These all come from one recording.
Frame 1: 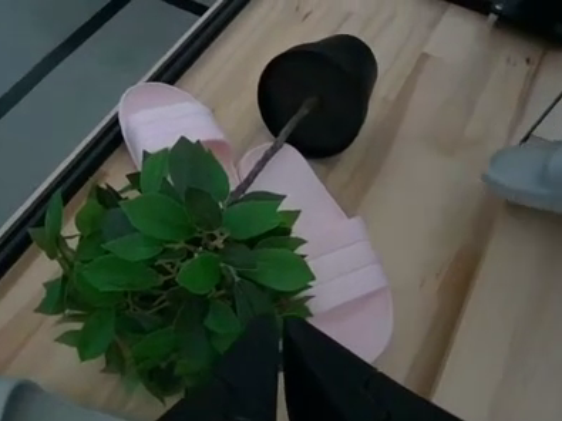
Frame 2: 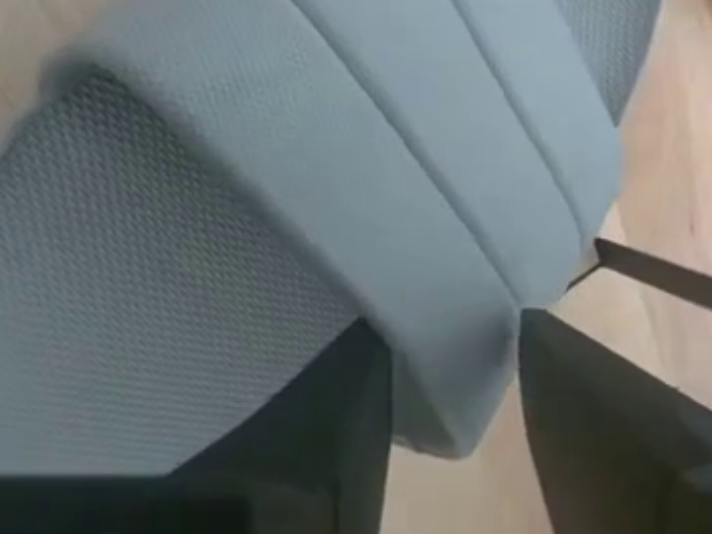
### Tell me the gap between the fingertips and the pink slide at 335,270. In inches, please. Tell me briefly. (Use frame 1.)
Approximately 12.3 in.

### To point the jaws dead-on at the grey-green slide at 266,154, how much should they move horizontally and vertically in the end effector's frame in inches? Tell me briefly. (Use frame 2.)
About 1.2 in to the left and 1.2 in up.

